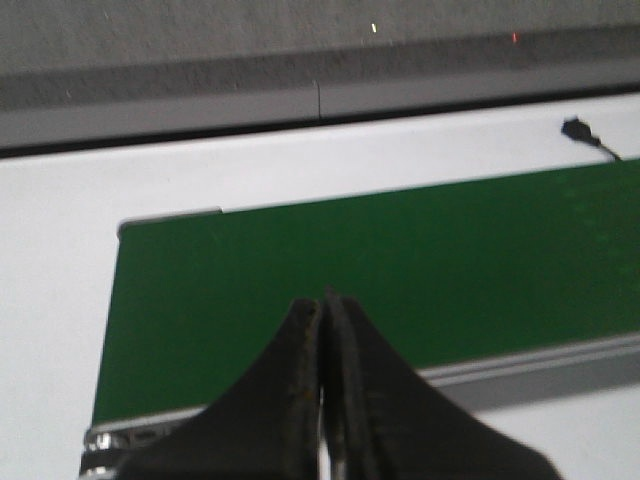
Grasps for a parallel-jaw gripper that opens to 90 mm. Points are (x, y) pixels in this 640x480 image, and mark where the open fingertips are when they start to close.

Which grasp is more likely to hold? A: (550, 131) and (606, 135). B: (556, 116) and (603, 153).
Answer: A

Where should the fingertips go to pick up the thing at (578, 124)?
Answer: [[546, 136], [607, 132]]

